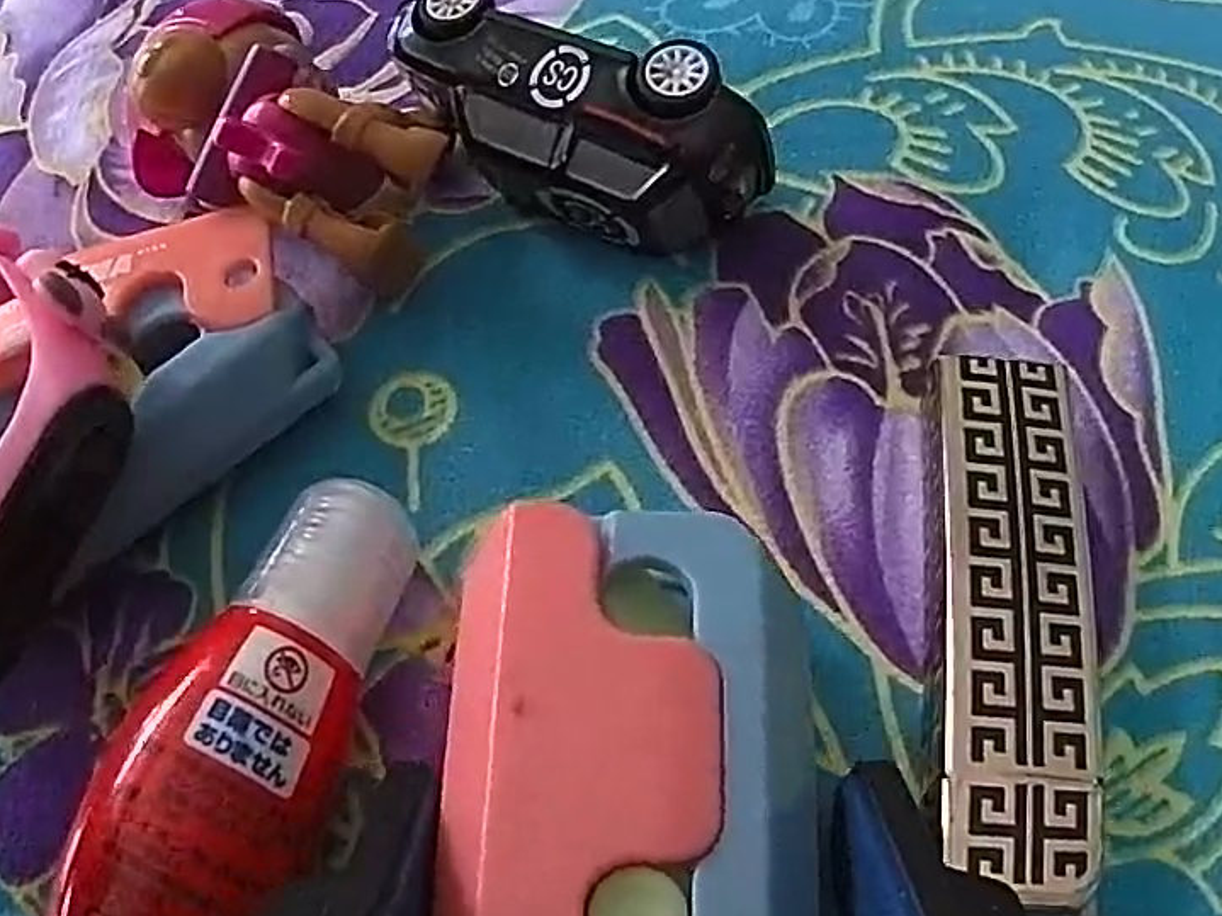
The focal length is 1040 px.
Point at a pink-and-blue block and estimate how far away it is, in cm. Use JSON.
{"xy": [605, 801], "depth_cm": 10.6}
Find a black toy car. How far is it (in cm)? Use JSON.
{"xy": [588, 121], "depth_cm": 15.3}
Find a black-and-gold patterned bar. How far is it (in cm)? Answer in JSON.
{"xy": [1022, 614], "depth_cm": 12.3}
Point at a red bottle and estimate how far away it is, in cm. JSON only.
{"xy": [214, 767], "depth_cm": 10.8}
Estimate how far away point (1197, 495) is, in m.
0.14
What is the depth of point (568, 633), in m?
0.12
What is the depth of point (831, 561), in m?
0.14
